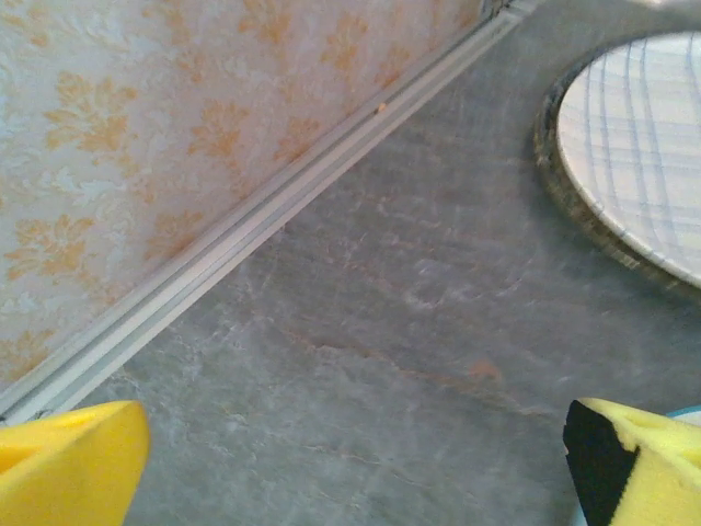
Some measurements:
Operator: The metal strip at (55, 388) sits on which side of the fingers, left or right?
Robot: Left
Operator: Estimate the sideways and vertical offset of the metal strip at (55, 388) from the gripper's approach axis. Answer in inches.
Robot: 7.7 in to the left / 5.0 in down
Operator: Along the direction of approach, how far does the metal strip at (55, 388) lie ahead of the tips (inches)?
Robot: About 5.8 in
